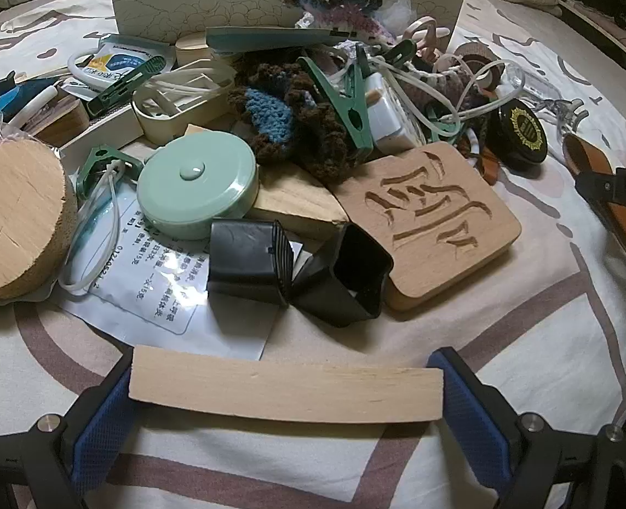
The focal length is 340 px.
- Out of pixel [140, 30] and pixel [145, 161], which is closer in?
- Pixel [145, 161].
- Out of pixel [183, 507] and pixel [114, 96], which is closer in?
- Pixel [183, 507].
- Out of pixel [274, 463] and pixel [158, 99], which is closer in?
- Pixel [274, 463].
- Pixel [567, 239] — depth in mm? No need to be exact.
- 149 millimeters.
